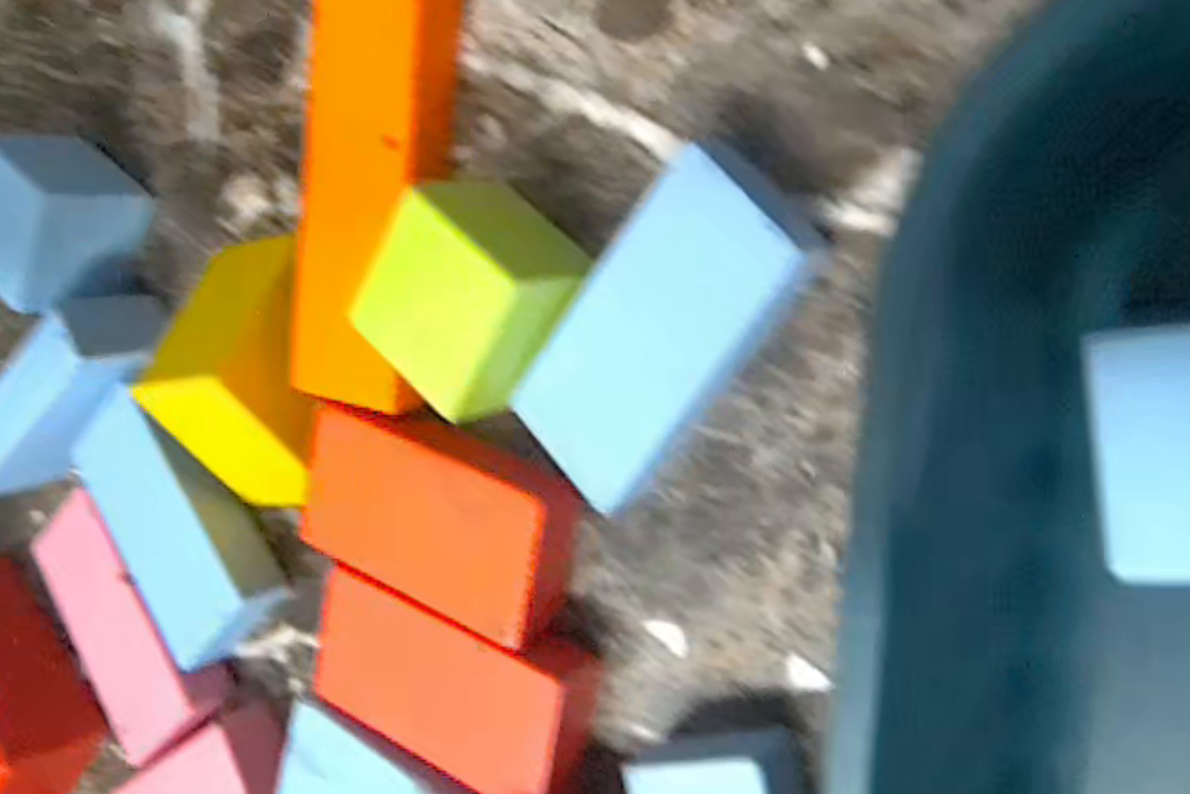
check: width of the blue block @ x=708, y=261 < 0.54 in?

no

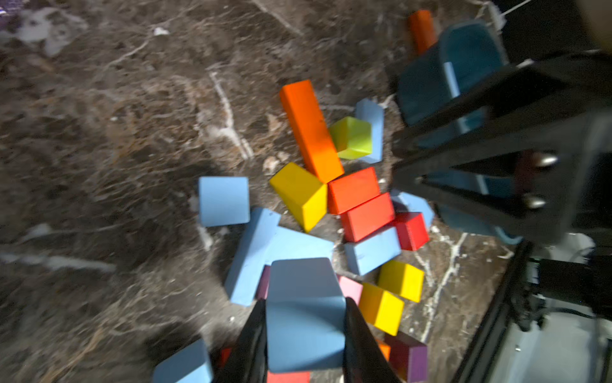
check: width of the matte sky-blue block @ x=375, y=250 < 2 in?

yes

